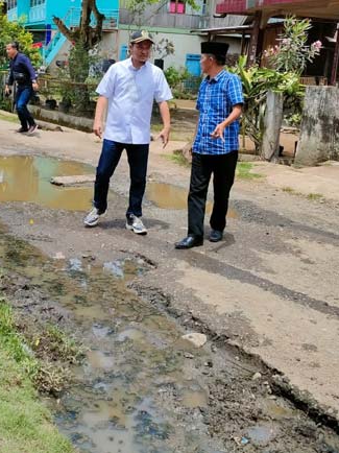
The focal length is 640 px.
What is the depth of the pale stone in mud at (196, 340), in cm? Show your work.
Endpoints: (185, 333), (204, 345)
True span ≈ 14.0 cm
Span in pixels = √((204 - 185)² + (345 - 333)²) = 22 px
Distance from the camera = focal length × true span / span in pixels = 640 × 14.0 / 22 = 407.3 cm
